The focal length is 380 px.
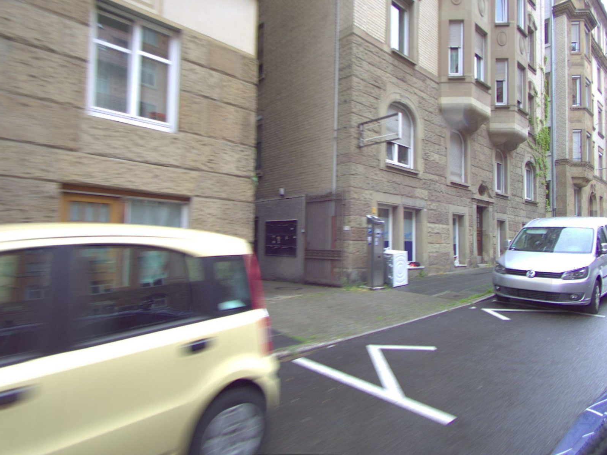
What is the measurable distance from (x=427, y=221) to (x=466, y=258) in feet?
9.71

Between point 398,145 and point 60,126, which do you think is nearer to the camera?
point 60,126

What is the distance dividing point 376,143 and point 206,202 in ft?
17.1

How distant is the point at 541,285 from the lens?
701 cm

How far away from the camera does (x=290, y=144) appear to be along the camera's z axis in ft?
37.5

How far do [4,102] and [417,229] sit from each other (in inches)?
409

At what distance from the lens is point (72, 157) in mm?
5404

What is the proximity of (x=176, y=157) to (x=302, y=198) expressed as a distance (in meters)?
4.91

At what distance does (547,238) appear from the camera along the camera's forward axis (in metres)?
9.16

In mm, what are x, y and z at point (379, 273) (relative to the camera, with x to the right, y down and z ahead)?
(1865, 1081, 9286)

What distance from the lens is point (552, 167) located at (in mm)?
23193

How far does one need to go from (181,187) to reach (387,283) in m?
5.60

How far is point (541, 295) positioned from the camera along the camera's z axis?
713 centimetres

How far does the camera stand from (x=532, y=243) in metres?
9.22

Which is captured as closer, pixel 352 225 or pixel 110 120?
pixel 110 120

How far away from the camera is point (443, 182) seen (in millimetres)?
12537

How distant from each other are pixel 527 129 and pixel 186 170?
56.6ft

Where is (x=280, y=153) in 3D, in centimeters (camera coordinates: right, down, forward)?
(-71, -223, 1178)

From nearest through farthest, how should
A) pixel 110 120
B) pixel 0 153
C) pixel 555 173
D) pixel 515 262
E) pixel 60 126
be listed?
pixel 0 153, pixel 60 126, pixel 110 120, pixel 515 262, pixel 555 173

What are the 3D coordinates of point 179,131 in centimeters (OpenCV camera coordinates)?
(-216, -161, 651)

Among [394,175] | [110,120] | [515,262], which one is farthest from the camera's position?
[394,175]

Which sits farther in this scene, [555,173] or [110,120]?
[555,173]

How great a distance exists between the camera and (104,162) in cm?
570
